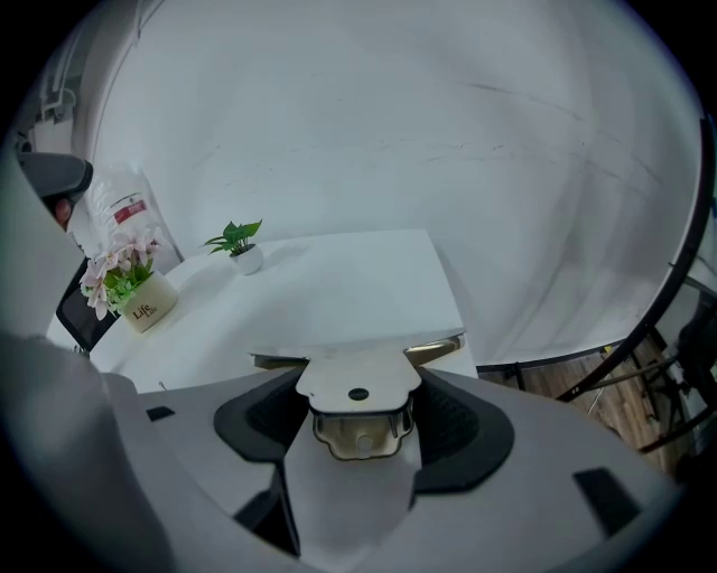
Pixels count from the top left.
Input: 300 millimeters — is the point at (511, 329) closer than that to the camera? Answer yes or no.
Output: No
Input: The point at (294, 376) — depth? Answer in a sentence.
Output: The camera sees the point at (294, 376) at a depth of 89 millimeters.
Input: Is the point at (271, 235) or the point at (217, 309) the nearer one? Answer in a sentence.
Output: Comparing the point at (271, 235) with the point at (217, 309), the nearer to the camera is the point at (217, 309).
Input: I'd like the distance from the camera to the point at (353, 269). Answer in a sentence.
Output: The point at (353, 269) has a depth from the camera of 251 millimeters.
